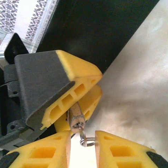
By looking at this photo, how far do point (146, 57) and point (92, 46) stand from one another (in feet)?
0.19

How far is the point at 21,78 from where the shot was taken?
0.10 metres

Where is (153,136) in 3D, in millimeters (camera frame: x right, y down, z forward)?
(50, 39, 99)

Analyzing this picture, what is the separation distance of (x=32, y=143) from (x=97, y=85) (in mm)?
88

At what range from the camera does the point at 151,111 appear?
0.11 metres

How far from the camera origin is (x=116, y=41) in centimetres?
15.4

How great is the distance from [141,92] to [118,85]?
32 millimetres

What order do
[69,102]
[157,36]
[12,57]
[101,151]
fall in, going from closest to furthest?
[101,151] < [69,102] < [157,36] < [12,57]

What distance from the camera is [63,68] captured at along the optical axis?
0.323ft

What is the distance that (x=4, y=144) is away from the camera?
3.19 inches

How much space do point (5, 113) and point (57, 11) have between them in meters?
0.10

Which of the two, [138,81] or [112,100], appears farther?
[112,100]

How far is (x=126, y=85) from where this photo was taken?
0.14 m

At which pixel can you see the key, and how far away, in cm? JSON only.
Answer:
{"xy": [75, 117], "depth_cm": 10.3}

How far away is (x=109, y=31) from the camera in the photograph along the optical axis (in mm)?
146

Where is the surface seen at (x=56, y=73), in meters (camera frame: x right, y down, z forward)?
(-0.019, -0.007, 0.096)

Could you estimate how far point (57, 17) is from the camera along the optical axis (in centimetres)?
12.7

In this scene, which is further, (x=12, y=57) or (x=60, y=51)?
(x=12, y=57)
